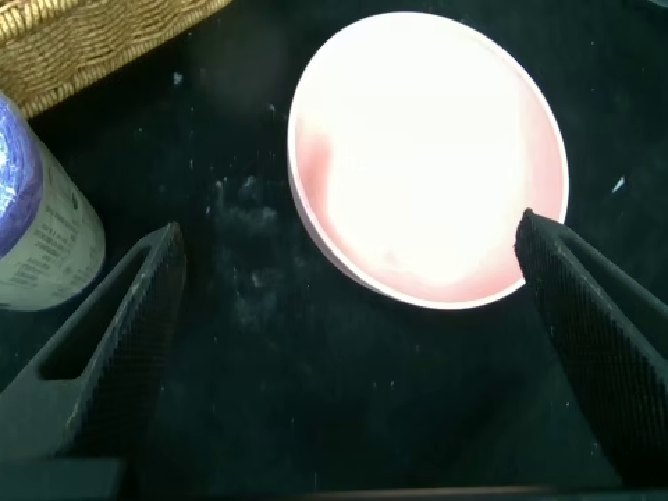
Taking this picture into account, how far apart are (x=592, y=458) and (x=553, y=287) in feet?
0.85

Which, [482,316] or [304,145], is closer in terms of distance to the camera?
[304,145]

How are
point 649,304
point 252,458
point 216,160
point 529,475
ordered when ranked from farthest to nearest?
1. point 529,475
2. point 216,160
3. point 252,458
4. point 649,304

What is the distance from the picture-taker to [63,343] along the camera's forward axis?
0.07 meters

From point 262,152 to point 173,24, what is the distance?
0.09 metres

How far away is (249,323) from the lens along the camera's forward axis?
0.803ft

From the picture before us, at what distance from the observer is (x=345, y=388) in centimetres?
25.5

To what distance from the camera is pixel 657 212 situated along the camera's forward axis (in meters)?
0.35

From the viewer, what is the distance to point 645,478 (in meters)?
0.08

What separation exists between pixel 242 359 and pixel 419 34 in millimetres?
194

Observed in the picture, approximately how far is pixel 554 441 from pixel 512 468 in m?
0.04

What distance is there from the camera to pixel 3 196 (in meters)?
0.12

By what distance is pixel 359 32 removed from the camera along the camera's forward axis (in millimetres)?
216

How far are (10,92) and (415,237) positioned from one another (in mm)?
222

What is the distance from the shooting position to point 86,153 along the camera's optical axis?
234 mm

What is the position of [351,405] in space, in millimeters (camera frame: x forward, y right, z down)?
(254, 10, 87)

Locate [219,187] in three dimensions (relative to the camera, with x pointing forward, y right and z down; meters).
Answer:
(0.252, -0.065, -0.036)

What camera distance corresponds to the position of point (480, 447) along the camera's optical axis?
0.897 feet

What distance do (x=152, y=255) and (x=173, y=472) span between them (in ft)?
0.56

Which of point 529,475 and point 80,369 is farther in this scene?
point 529,475

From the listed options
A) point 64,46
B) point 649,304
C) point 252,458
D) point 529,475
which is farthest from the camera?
point 529,475

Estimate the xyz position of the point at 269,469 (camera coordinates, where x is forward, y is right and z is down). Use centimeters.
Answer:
(23.5, -3.4, 11.5)

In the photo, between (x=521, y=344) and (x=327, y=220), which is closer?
(x=327, y=220)
